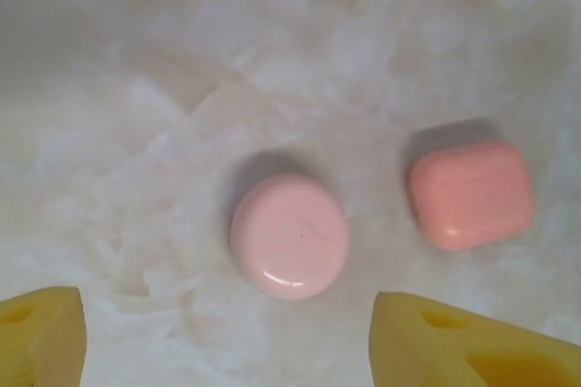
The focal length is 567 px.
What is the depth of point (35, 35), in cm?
22.8
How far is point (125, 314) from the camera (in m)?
0.22
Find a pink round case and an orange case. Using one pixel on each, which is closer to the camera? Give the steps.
Pink round case: at (289, 235), depth ≈ 22.0 cm
Orange case: at (471, 193), depth ≈ 24.8 cm
Comparison: 22.0 < 24.8
Closer: pink round case
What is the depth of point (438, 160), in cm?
25.2
